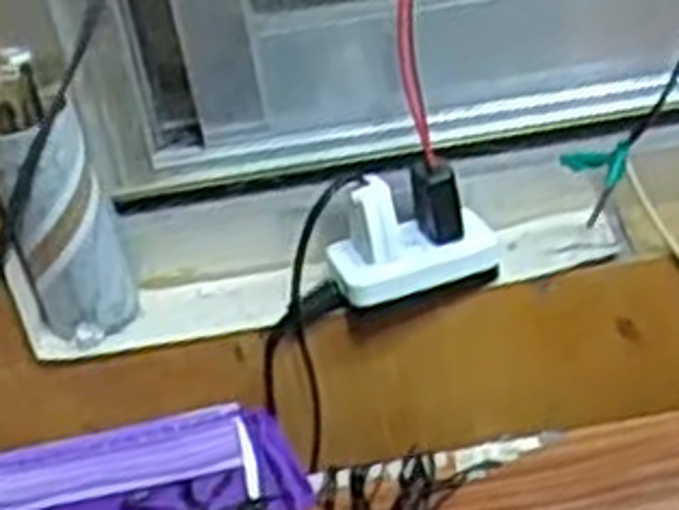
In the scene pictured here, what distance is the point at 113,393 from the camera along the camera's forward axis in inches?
26.51

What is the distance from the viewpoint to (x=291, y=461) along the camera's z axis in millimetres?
653

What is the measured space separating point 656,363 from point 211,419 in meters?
0.210

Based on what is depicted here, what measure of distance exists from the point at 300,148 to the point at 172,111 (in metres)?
0.082

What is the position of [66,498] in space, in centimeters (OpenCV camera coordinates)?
(-11.9, 10.7, 65.1)

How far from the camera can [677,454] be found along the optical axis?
0.644 metres

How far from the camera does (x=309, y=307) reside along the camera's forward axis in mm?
652

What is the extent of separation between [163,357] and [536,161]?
0.196 metres

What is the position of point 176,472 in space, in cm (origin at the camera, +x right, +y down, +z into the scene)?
(-7.1, 9.6, 65.0)

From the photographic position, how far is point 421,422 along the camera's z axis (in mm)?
686

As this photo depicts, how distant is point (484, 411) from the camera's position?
69.6 cm

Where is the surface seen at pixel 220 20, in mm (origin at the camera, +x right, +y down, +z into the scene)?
(-52, -103, 668)

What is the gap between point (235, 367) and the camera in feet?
2.179

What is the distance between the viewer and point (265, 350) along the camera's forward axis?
657mm

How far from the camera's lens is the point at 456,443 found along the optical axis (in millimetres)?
695
